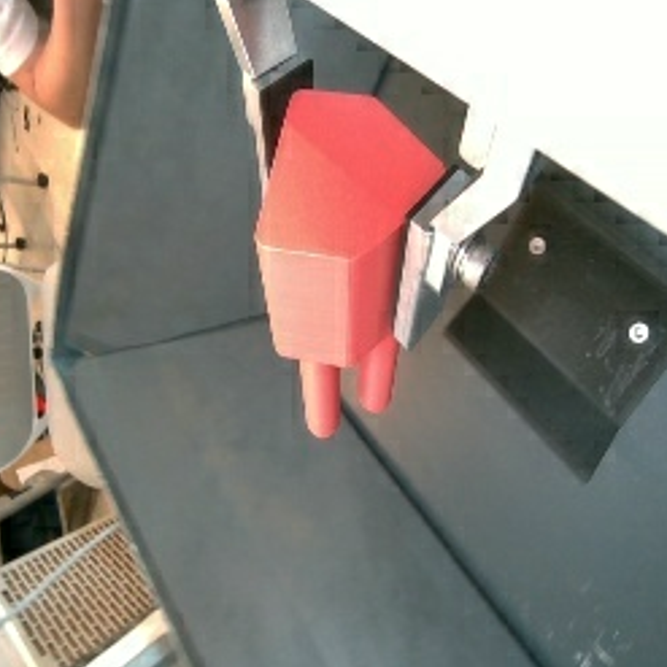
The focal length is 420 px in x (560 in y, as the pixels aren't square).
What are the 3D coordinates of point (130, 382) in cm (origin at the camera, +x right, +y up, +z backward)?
(-21.6, -3.9, -44.4)

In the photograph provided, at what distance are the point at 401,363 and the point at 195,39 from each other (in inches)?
10.66

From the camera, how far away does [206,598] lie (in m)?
0.359

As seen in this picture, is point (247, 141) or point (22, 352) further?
point (22, 352)

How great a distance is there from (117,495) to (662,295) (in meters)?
0.457

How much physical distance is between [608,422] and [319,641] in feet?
0.820

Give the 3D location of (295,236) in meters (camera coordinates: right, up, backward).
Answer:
(-0.010, 0.019, -0.107)

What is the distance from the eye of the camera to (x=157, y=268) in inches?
16.77

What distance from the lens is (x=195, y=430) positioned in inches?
16.41

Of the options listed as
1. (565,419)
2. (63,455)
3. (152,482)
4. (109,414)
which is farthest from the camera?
(63,455)

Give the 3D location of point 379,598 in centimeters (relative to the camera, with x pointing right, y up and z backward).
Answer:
(3.8, -16.5, -35.0)

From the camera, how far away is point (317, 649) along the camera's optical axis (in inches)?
13.36

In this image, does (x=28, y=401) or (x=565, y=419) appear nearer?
(x=565, y=419)

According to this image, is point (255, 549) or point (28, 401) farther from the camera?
point (28, 401)

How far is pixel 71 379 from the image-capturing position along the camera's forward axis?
1.473 feet

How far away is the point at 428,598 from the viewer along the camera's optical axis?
0.348 metres

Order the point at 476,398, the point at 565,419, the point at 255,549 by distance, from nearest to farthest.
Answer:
the point at 565,419 < the point at 476,398 < the point at 255,549

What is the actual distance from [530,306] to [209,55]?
0.300 m

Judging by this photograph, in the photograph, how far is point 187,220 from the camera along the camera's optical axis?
407 millimetres

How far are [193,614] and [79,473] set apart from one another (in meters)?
1.077

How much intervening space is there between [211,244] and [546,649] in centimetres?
39.3

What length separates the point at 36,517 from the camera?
1467mm

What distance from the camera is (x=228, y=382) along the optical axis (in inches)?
17.11
